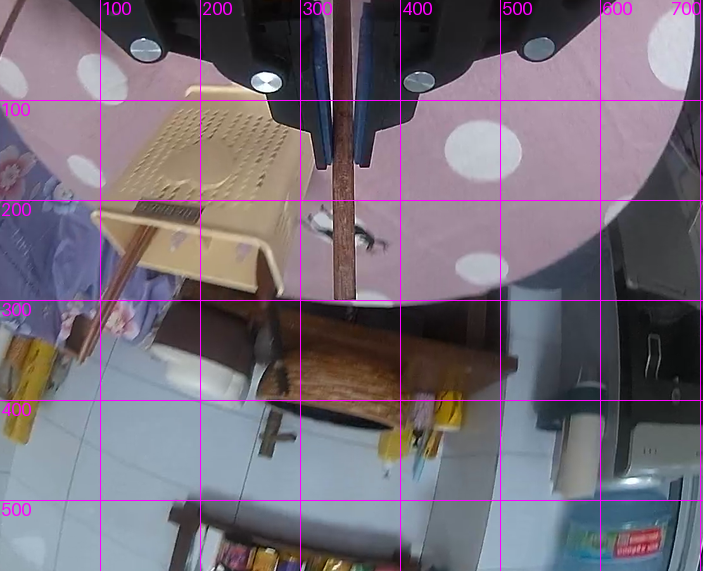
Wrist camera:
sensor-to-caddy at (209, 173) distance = 24.3cm
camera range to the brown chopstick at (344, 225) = 12.3cm
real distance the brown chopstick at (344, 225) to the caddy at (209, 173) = 16.2cm
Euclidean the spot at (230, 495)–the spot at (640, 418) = 111.6cm
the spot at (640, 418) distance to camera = 56.9cm
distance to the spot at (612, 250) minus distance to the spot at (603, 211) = 44.2cm
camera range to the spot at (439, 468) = 114.1cm
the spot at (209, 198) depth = 23.3cm
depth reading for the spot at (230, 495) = 104.6cm
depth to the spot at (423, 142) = 31.8cm
